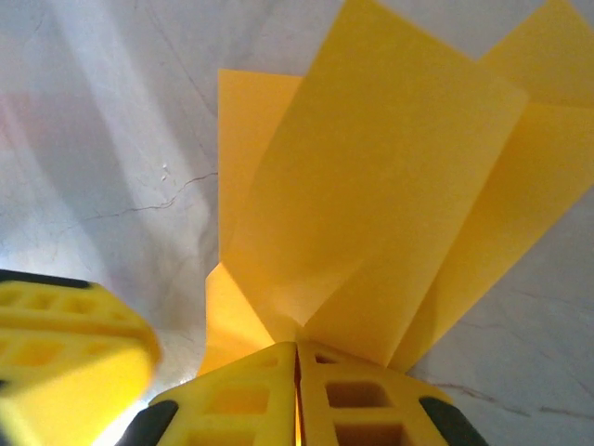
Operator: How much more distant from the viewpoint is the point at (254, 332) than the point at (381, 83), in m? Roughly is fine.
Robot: roughly 0.04 m
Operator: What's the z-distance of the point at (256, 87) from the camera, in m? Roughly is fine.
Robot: roughly 0.08 m
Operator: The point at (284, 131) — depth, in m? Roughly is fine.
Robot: roughly 0.07 m
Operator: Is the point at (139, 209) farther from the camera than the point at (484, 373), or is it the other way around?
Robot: the point at (139, 209)
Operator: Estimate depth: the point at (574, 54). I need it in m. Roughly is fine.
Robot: roughly 0.05 m
